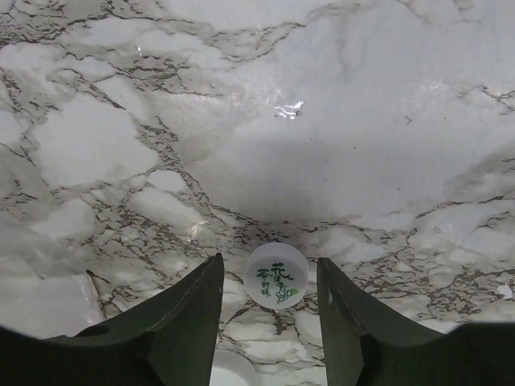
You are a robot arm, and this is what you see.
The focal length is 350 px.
To drag the white cap at 275,278 away from the marble at 387,137, should I pull it rightward in the picture?
(A) no
(B) yes
A

From the camera's view, which side of the white cap at 275,278 should you push, right or left, to slide it away from the marble at 387,137?
(A) right
(B) left
A

